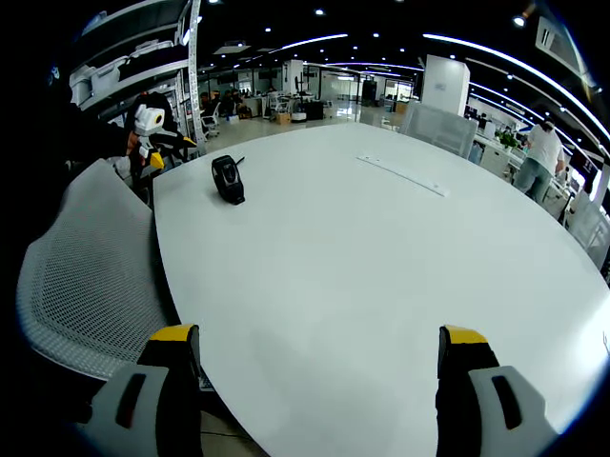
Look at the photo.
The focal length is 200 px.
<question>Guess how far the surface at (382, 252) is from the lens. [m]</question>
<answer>Its depth is about 0.302m.</answer>
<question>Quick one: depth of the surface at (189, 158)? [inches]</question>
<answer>It's 39.2in away.</answer>
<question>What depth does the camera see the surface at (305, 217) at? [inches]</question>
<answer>About 14.4in.</answer>
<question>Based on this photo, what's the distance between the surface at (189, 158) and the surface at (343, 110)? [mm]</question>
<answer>Roughly 5119mm.</answer>
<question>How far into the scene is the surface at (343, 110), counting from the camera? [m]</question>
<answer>Close to 4.836m.</answer>
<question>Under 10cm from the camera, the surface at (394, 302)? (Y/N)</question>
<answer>N</answer>
